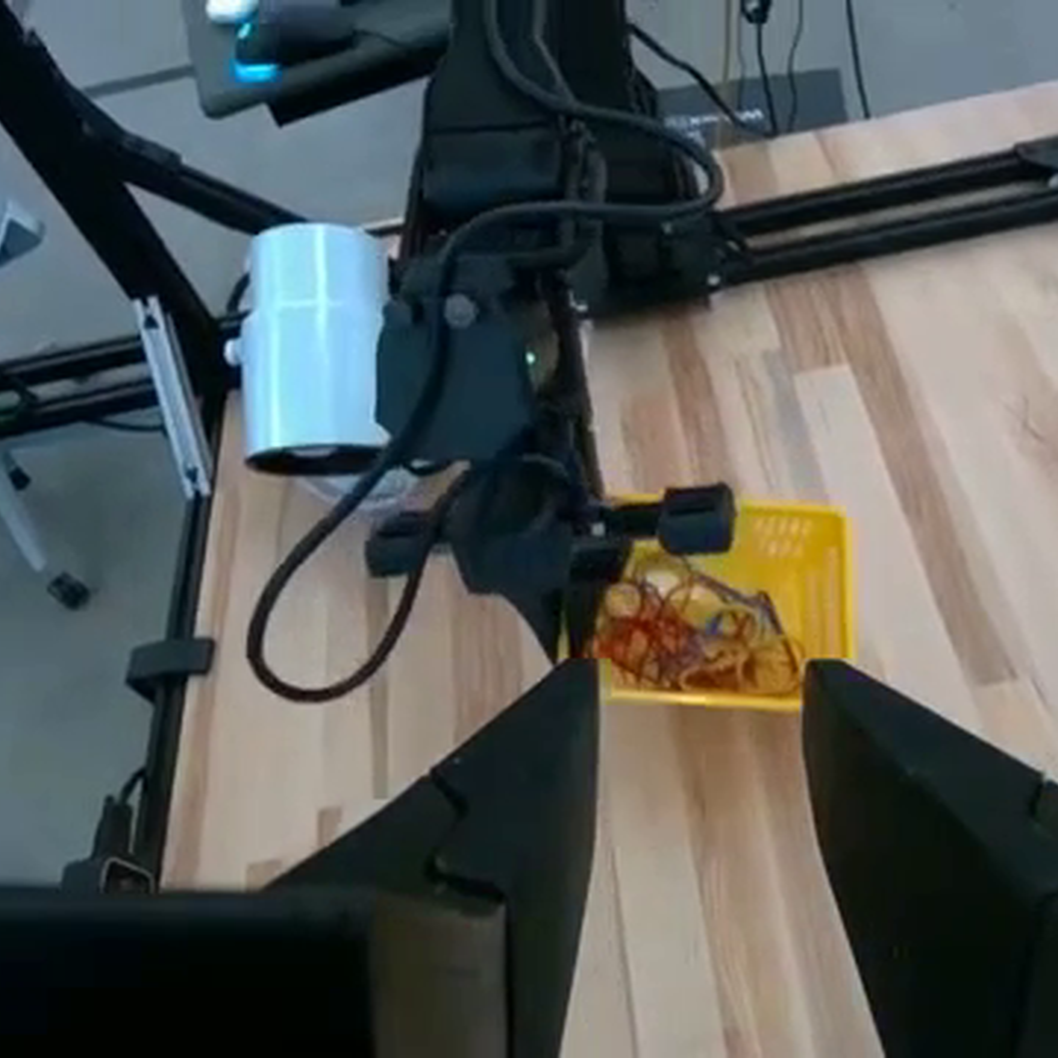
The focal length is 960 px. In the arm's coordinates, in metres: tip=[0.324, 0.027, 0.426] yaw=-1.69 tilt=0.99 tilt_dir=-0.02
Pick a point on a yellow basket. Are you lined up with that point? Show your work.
Yellow basket: pixel (792, 556)
Where the gripper would land if lowered straight down: below the image
Offset right in the image ≈ 0.038 m
Offset up in the image ≈ 0.261 m
Image right, in the arm's axes = (cos(yaw), sin(yaw)) = (cos(-1.69), sin(-1.69)) = (-0.119, -0.993)
Image up, in the arm's axes = (-sin(yaw), cos(yaw)) = (0.993, -0.119)
Move = offset right × image right + offset up × image up = 0.038 × (-0.119, -0.993) + 0.261 × (0.993, -0.119) = (0.255, -0.069) m
Goal = tip + move = (0.324, 0.027) + (0.255, -0.069) = (0.579, -0.042) m
Length of the move = √(0.255² + (-0.069)²) = 0.264 m
Lined up (within 0.02 m)? 0.264 ≥ 0.02, so no
